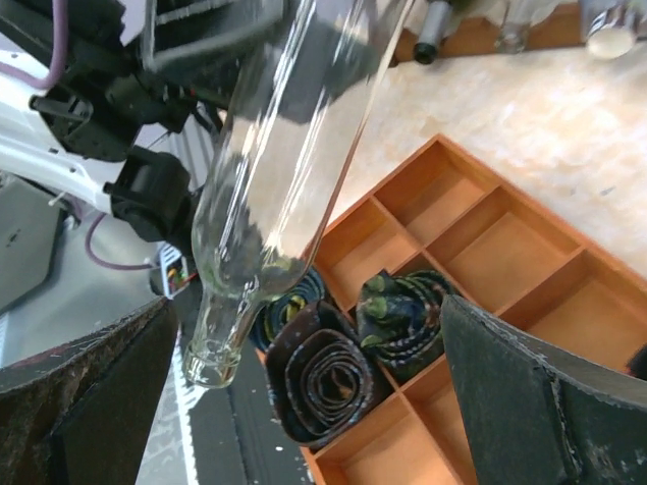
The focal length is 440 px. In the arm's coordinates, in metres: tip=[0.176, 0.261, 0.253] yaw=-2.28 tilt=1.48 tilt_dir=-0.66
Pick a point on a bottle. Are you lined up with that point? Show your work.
Bottle: at (310, 74)
Going straight down, the gripper lands at: (468, 432)
Offset right in the picture ≈ 0.009 m (as if seen from straight overhead; perspective puts the point's pixel left of the landing spot)
Offset up in the picture ≈ 0.099 m
Picture right, in the arm's axes = (cos(yaw), sin(yaw)) = (cos(-2.28), sin(-2.28)) = (-0.651, -0.759)
Picture up, in the arm's axes = (-sin(yaw), cos(yaw)) = (0.759, -0.651)
Move = offset right × picture right + offset up × picture up = 0.009 × (-0.651, -0.759) + 0.099 × (0.759, -0.651) = (0.069, -0.071) m
Goal = tip + move = (0.176, 0.261) + (0.069, -0.071) = (0.245, 0.190) m
Distance to move = √(0.069² + (-0.071)²) = 0.099 m
Lined up (within 0.02 m)? 0.099 ≥ 0.02, so no
